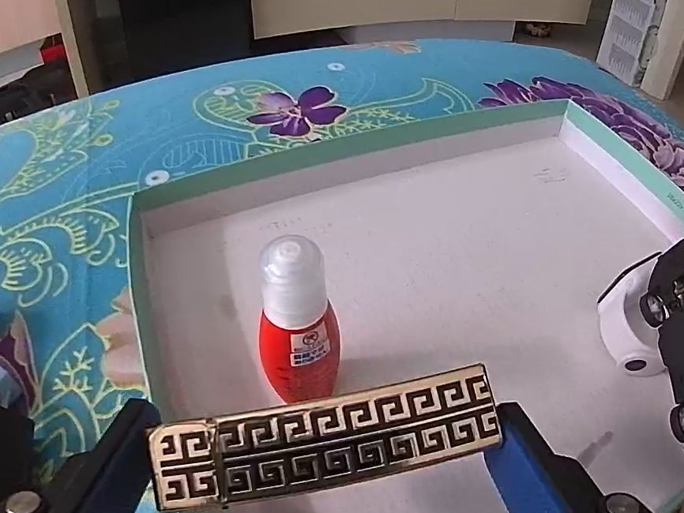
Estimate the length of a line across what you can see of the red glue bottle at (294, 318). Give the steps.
True size ≈ 2.3 cm
Endpoints: (261, 318), (336, 318)
Apparent size = 336 - 261 = 75 px
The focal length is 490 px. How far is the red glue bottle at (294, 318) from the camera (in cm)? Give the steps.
Depth = focal length × true size / apparent size = 490 × 2.3 / 75 = 15.0 cm
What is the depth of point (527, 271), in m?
0.228
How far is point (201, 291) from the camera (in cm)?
22.4
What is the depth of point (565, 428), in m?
0.171
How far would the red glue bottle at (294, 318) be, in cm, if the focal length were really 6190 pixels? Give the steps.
Depth = focal length × true size / apparent size = 6190 × 2.3 / 75 = 189.8 cm
